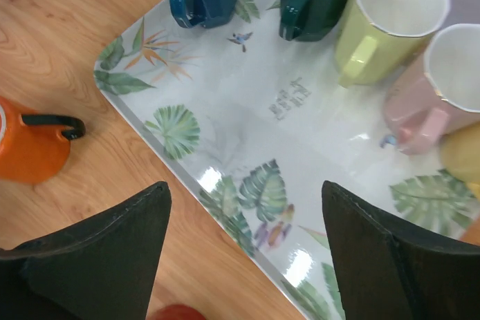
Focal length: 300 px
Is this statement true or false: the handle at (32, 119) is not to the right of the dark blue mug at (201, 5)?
true
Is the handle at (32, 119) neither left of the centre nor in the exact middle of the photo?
no
